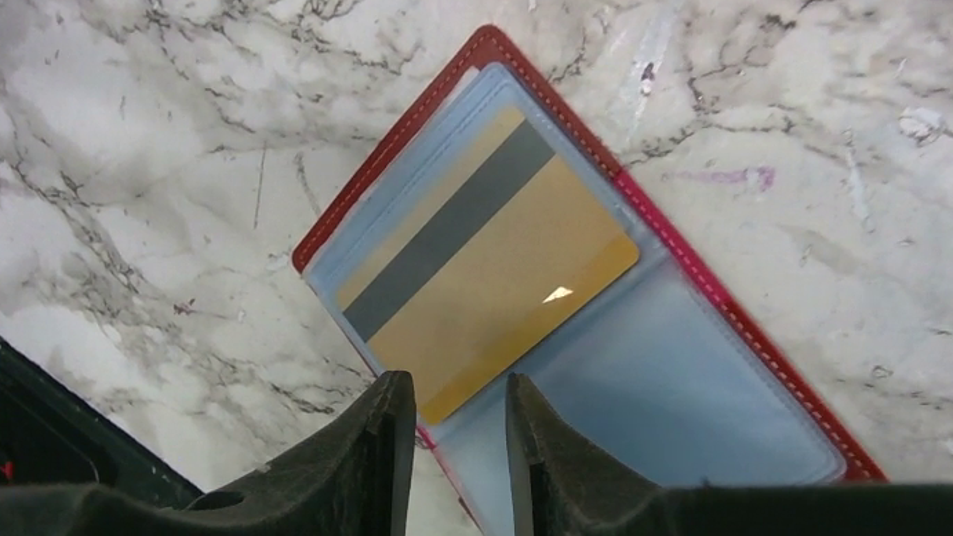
From fingertips to the half-drawn gold card seen at (510, 245), what's the distance? Use a full sentence.

The straight-line distance between the gripper tips and the half-drawn gold card seen at (510, 245) is 1.8 inches.

